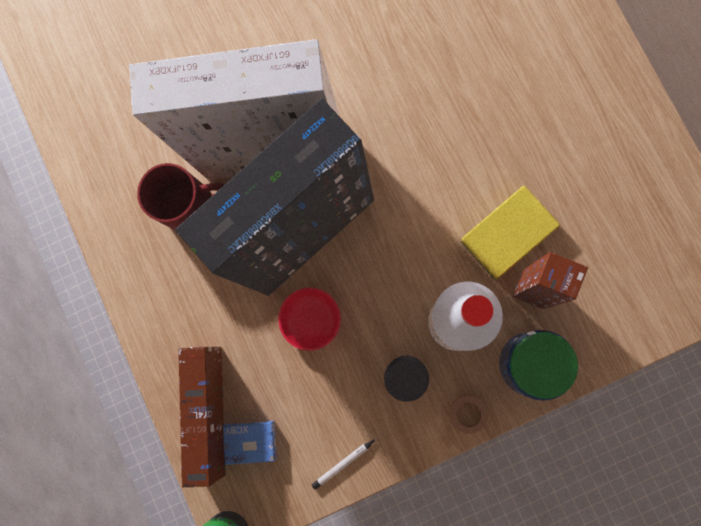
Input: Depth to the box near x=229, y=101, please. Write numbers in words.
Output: Seven hundred sixty-six millimetres.
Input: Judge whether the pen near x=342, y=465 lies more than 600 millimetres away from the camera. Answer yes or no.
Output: Yes.
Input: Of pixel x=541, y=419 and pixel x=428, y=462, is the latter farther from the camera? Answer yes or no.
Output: No.
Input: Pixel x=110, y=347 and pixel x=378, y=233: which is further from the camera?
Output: Pixel x=110, y=347.
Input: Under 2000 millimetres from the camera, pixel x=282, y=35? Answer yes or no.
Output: Yes.
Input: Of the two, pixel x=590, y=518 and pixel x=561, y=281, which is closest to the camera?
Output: Pixel x=561, y=281.
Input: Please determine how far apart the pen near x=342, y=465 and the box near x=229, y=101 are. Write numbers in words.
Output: Five hundred three millimetres.
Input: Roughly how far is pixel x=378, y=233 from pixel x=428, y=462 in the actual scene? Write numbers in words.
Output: Three hundred fourteen millimetres.
